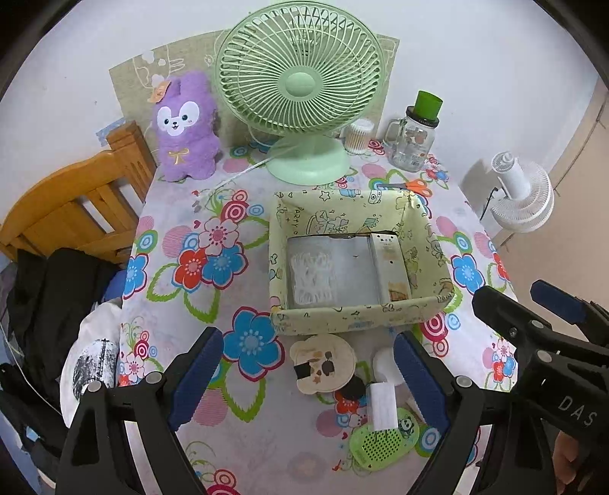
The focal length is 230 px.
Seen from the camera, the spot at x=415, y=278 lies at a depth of 12in.
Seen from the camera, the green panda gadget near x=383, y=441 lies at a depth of 9in.
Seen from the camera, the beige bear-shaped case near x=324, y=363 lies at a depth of 11in.
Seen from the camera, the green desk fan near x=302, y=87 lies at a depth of 9in.
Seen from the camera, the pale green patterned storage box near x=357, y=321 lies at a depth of 9in.
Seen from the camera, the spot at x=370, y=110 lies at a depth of 18in.
